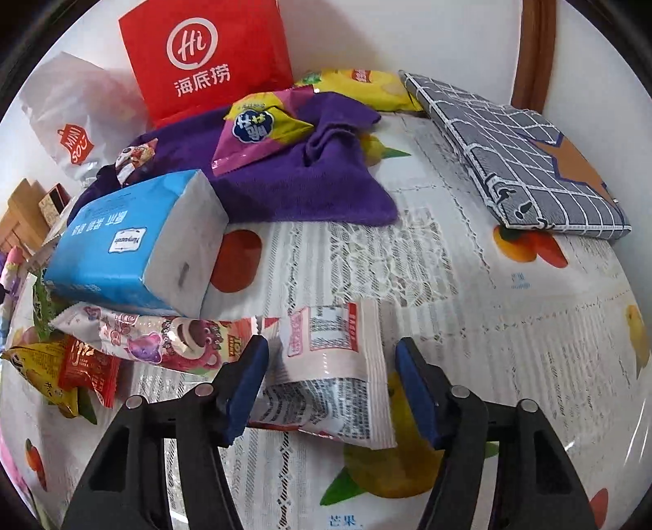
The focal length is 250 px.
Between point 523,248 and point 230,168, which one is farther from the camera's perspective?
point 230,168

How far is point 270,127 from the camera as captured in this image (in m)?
0.207

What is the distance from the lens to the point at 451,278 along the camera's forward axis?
0.140 metres

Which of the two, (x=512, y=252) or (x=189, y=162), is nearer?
(x=512, y=252)

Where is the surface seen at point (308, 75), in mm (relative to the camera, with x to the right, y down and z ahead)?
(-27, -282, 298)

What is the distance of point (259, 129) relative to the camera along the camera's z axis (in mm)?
206

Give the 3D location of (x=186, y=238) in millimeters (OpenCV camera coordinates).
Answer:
(-80, -16, 129)

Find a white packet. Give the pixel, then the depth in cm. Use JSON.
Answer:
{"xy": [331, 367], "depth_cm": 8.8}

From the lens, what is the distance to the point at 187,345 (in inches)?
4.02

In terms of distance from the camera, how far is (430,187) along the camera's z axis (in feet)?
0.627

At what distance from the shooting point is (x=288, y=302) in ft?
0.467

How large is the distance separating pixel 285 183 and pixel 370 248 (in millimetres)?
70

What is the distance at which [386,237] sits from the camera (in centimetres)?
16.4

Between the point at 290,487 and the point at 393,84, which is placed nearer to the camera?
the point at 290,487

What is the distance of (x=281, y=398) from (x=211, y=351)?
43mm

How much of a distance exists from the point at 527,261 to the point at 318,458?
0.183 metres

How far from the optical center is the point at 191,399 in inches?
2.45

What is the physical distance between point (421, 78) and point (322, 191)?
271 millimetres
